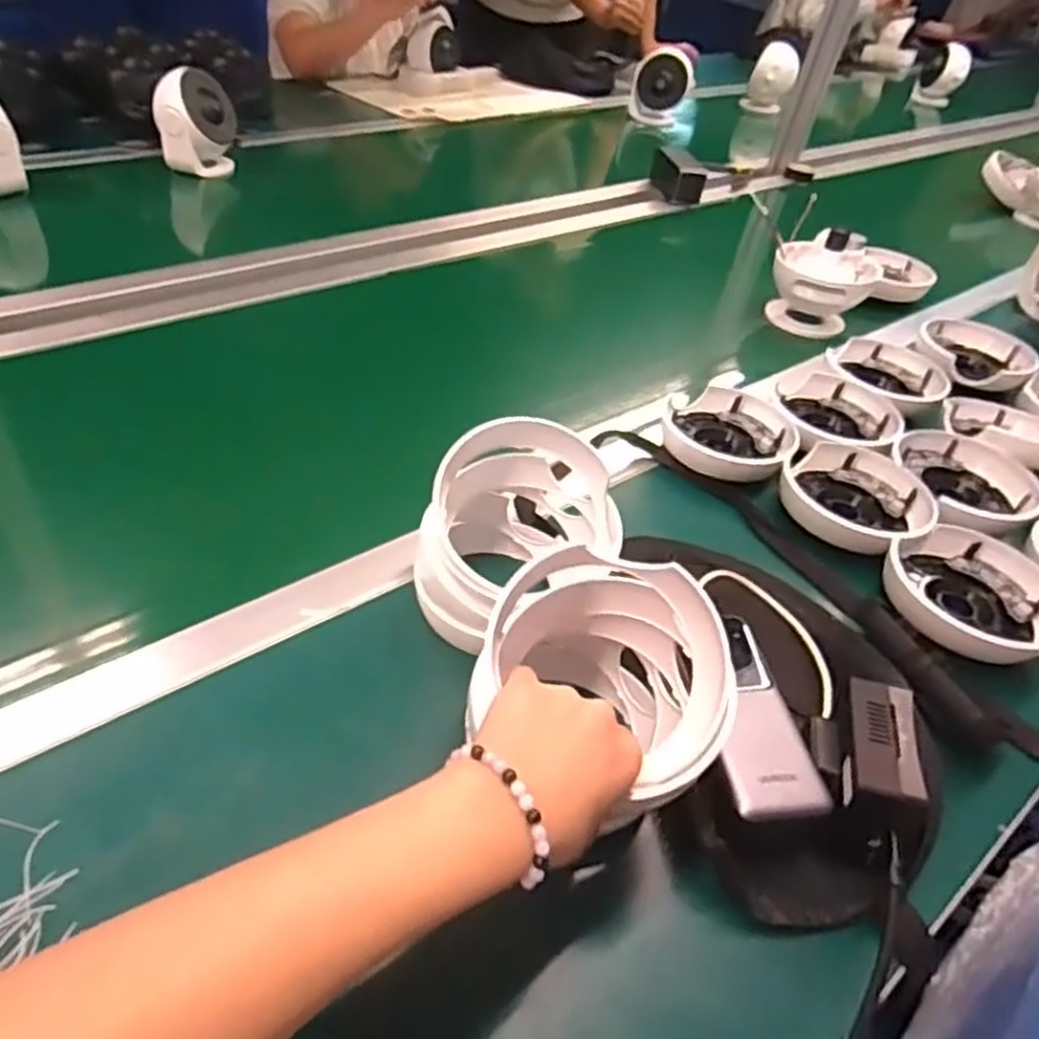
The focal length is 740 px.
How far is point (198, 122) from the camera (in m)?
1.061
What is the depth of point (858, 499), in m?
0.599
